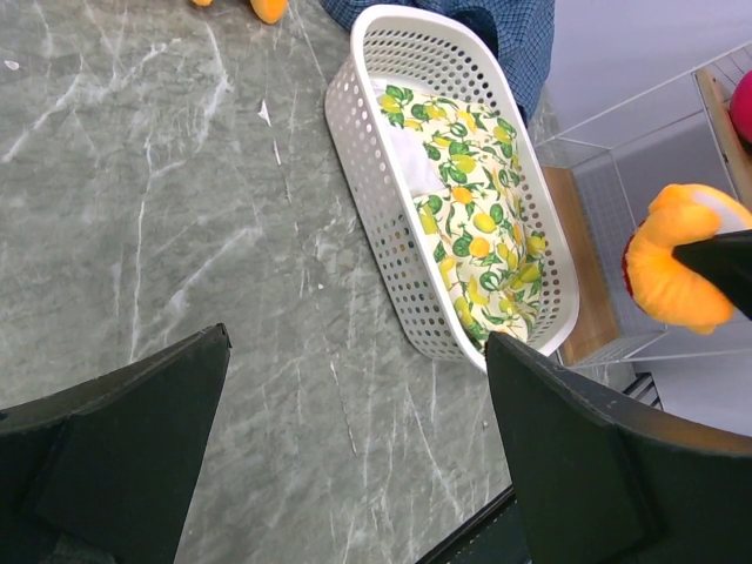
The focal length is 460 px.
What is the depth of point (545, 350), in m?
0.45
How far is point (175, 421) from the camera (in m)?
0.11
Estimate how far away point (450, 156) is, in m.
0.47
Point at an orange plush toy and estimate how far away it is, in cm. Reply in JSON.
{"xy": [687, 257], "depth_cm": 34.8}
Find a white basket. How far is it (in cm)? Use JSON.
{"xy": [418, 49], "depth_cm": 48.3}
